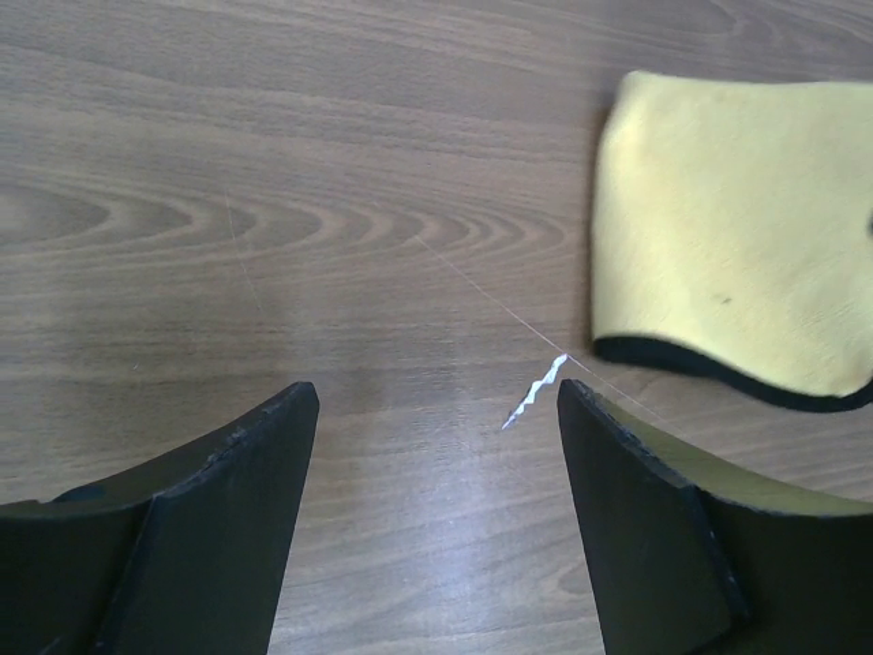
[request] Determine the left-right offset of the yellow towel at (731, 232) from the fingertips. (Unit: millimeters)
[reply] 147 millimeters to the right
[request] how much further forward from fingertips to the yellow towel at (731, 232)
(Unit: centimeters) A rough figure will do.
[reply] 12 centimeters
